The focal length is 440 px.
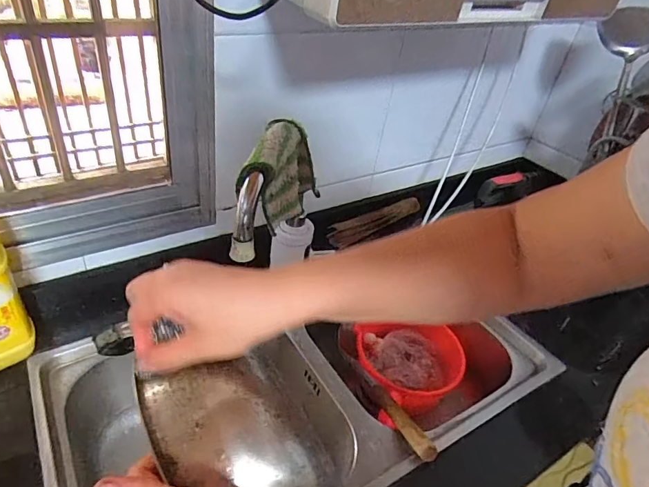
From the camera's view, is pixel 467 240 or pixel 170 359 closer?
pixel 170 359

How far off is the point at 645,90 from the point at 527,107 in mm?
261

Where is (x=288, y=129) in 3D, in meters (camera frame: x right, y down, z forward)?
(-0.044, -0.135, 0.514)

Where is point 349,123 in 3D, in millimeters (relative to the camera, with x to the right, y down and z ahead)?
(47, -238, 869)

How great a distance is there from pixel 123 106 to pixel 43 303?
1.638 m

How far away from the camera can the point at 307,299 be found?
0.311 metres

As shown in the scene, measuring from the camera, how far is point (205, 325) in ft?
0.988

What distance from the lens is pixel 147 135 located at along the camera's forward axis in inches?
86.42

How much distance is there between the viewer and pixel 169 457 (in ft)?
0.933

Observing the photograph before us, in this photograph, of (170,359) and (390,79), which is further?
(390,79)

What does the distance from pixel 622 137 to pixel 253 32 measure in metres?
0.787

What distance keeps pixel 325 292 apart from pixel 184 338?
0.347 feet

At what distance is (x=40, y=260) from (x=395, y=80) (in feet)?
2.288

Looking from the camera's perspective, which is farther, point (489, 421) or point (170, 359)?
point (489, 421)

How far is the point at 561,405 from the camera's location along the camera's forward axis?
68.0 centimetres

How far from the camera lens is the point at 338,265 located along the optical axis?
0.324 metres

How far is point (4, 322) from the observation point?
54.0cm

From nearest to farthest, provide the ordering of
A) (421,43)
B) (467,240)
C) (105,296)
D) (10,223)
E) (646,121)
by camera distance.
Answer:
1. (467,240)
2. (10,223)
3. (105,296)
4. (421,43)
5. (646,121)

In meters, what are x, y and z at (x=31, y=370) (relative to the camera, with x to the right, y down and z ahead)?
(-0.421, 0.181, 0.607)

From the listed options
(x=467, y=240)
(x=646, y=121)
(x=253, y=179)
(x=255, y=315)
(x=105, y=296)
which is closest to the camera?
(x=255, y=315)

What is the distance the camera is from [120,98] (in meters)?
2.005

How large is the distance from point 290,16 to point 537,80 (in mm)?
738

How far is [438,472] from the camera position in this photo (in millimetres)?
582
